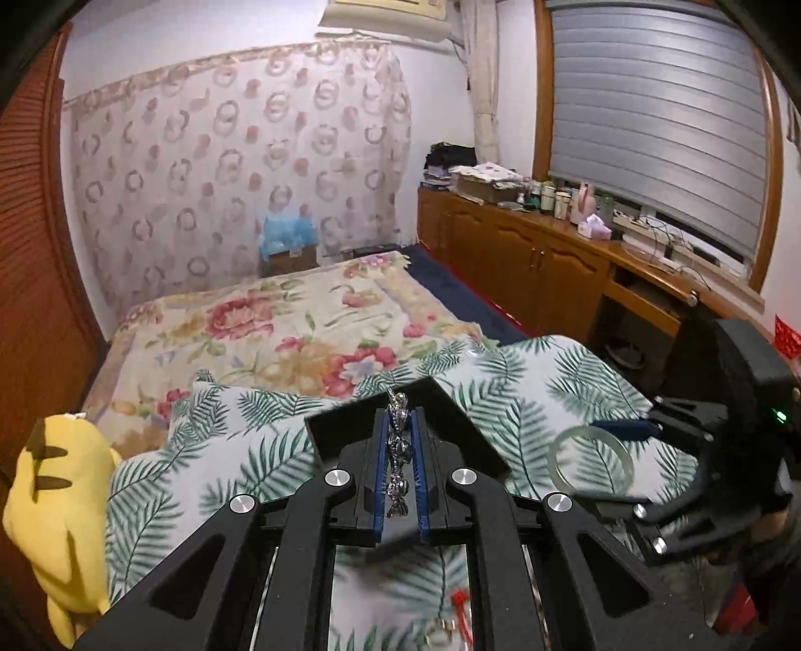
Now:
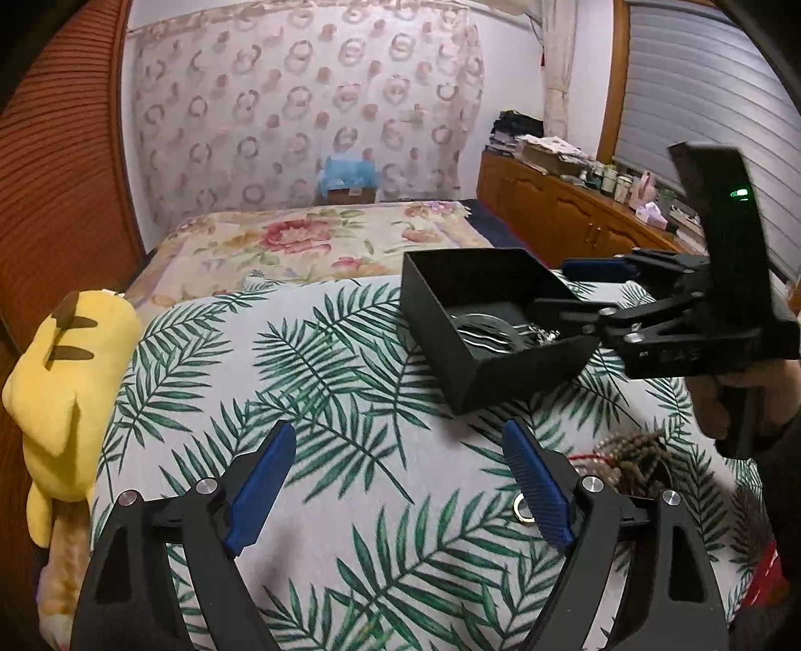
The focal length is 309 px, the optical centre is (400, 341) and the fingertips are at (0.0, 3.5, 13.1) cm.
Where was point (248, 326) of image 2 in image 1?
[190, 487]
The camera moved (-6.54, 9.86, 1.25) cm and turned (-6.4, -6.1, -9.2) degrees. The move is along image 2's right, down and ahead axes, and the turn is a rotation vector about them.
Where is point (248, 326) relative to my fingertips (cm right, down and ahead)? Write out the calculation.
Same point in image 1: (190, 487)
Lens distortion: too large to triangulate
Depth by eye ≈ 25.0 cm
Right of the camera ≈ -13.5 cm
Down from the camera ≈ -1.3 cm
From the fingertips = (right, down, depth) − fingertips = (-13.5, -1.3, 25.0) − (0.0, 3.5, 13.1) = (-13.5, -4.8, 11.9) cm
If I closed now, would that point be between the fingertips? no
